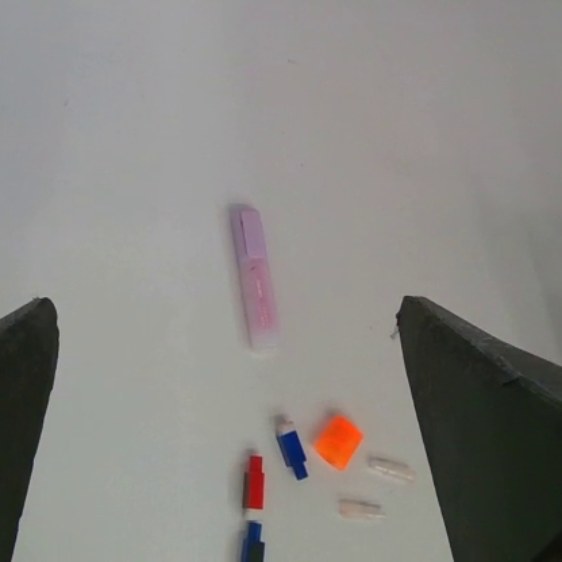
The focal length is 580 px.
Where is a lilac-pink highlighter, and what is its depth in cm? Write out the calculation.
Position in the image: (260, 299)
Edge pixels: (244, 207), (267, 351)
Size in the image = sqrt((267 - 244)**2 + (351 - 207)**2) = 146 px
Real size ~ 11.8 cm
Depth = focal length * real size / size in the image = 580 * 11.8 / 146 = 46.9 cm
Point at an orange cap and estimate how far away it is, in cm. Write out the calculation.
Position in the image: (339, 441)
Edge pixels: (326, 460), (351, 423)
Size in the image = sqrt((351 - 326)**2 + (460 - 423)**2) = 45 px
Real size ~ 3.3 cm
Depth = focal length * real size / size in the image = 580 * 3.3 / 45 = 42.5 cm
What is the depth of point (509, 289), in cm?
53.7
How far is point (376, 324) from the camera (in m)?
0.484
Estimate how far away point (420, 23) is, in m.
0.643
